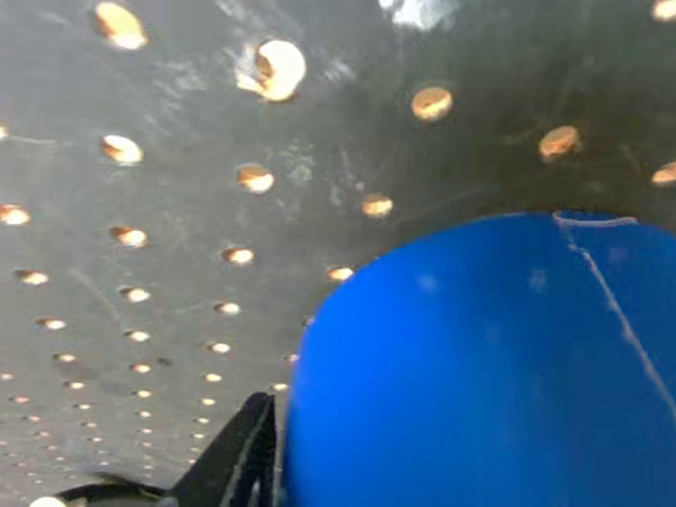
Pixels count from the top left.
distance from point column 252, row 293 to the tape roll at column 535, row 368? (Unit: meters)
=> 0.064m
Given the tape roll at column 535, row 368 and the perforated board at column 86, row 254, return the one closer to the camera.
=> the tape roll
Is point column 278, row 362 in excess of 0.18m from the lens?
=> no
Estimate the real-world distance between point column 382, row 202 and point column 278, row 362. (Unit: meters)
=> 0.071m
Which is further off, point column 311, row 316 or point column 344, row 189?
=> point column 311, row 316
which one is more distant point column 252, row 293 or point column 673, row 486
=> point column 252, row 293
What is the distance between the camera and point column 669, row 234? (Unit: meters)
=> 0.079m
